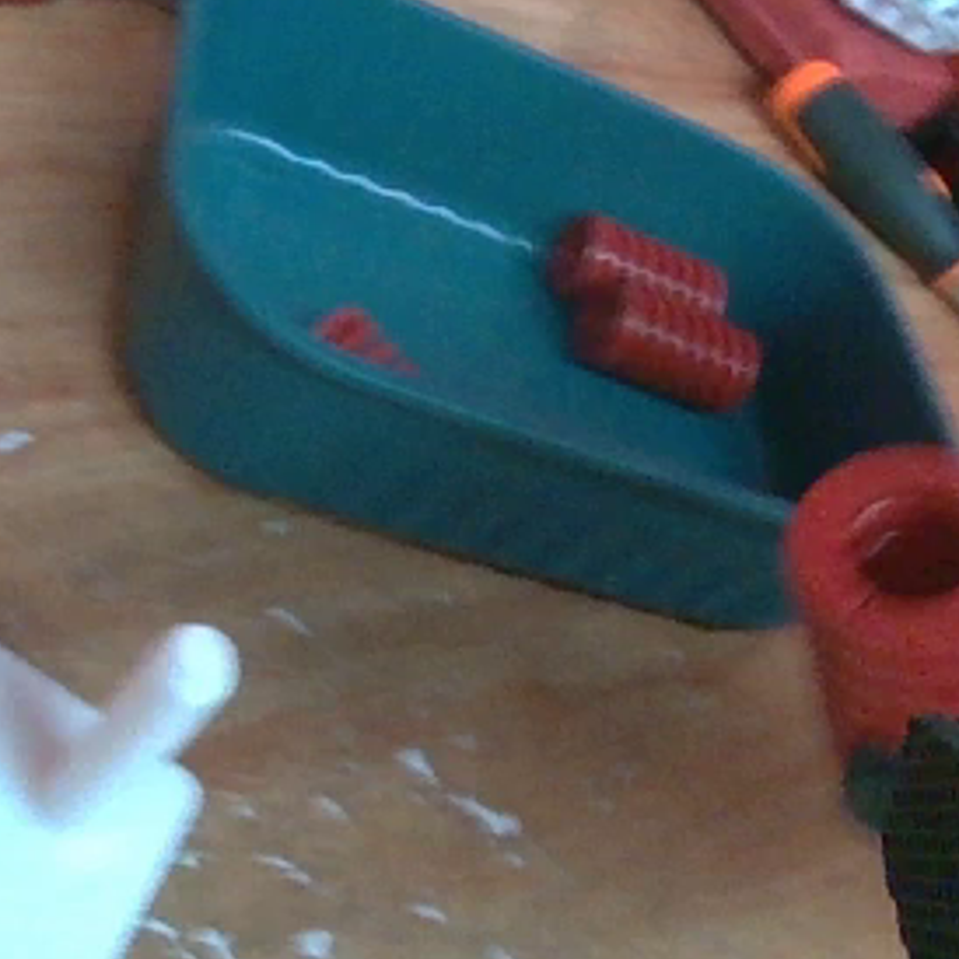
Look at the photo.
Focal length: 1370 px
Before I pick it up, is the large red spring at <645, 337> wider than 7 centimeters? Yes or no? no
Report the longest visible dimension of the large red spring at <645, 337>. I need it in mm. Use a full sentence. The real-world length of the large red spring at <645, 337> comes to approximately 60 millimeters.
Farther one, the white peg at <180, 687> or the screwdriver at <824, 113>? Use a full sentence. Of the white peg at <180, 687> and the screwdriver at <824, 113>, the more remote from the camera is the screwdriver.
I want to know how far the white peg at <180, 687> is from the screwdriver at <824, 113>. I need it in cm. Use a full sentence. The distance from the white peg at <180, 687> to the screwdriver at <824, 113> is 49.4 centimeters.
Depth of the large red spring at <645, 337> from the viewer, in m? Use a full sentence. Relative to the camera, the large red spring at <645, 337> sits at a depth of 0.425 meters.
